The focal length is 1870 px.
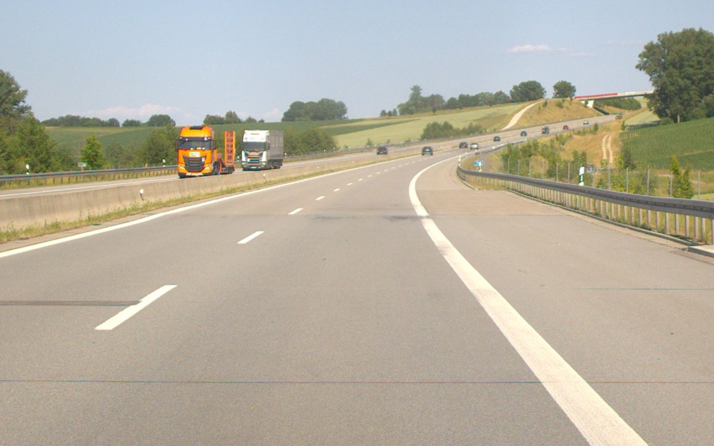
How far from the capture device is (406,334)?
16.4 meters

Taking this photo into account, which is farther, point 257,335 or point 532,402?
point 257,335

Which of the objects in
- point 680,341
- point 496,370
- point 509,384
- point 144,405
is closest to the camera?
point 144,405

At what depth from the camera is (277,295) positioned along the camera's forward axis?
20992 millimetres

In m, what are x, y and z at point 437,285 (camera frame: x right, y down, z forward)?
(0.97, 0.76, 22.60)

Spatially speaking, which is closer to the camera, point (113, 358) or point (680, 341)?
point (113, 358)

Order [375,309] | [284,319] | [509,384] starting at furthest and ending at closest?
[375,309] → [284,319] → [509,384]

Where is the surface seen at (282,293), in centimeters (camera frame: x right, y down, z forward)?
(-85, 79, 2133)

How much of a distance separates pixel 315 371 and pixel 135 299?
6.81m

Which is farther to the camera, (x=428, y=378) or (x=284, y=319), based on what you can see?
(x=284, y=319)

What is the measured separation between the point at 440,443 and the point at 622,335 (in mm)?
6439

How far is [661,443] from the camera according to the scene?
33.3 ft

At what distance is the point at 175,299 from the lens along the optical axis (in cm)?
2020

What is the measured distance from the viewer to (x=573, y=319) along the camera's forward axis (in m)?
17.9

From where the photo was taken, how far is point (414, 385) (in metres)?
12.7

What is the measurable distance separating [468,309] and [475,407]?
745 cm

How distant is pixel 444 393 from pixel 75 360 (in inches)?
130

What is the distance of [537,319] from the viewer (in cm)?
1776

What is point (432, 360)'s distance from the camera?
14351mm

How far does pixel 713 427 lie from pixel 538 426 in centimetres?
100

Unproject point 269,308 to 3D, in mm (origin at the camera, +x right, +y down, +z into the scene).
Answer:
(-887, 861, 18948)

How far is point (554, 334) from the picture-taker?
1636 centimetres

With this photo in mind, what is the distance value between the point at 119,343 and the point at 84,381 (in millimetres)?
2682
